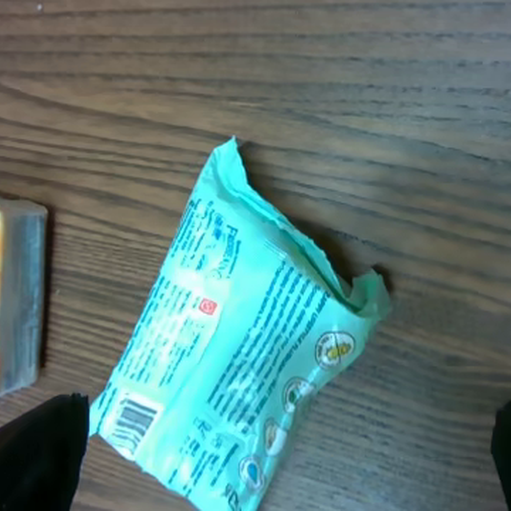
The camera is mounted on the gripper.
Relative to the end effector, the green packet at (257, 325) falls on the left.
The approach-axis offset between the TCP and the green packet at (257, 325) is forty-six millimetres.
